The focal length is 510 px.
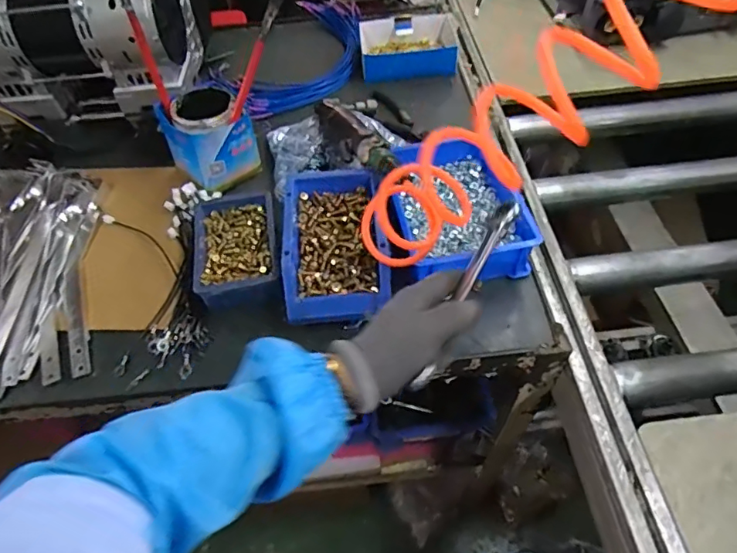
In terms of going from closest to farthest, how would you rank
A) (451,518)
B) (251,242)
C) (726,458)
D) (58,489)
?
(58,489) → (726,458) → (251,242) → (451,518)

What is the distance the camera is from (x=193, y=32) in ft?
2.830

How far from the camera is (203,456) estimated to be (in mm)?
351

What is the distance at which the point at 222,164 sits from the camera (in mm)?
688

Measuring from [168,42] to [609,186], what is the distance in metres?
0.650

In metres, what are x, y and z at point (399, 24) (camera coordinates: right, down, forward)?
(0.055, -0.444, 0.901)

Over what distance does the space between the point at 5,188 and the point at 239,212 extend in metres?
0.328

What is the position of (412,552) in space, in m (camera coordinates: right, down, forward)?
(0.098, 0.618, 1.145)

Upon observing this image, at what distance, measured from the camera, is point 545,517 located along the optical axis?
112.5cm

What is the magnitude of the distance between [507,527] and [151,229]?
0.973 metres

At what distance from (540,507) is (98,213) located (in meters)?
1.031

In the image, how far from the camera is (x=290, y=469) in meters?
0.375

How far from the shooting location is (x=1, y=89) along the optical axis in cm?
72.7

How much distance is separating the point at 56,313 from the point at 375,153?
16.72 inches

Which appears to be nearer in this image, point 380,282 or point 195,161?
point 380,282

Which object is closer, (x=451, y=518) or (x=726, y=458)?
(x=726, y=458)

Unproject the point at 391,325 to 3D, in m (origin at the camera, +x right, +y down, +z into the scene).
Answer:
(0.019, 0.040, 0.419)

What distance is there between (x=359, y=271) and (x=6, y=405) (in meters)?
0.399

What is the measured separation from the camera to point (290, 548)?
1.156 meters

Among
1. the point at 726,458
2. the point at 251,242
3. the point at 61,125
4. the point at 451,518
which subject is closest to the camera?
the point at 726,458

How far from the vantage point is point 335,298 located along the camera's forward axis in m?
0.560

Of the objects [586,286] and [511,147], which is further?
[511,147]

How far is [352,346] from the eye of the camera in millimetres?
412
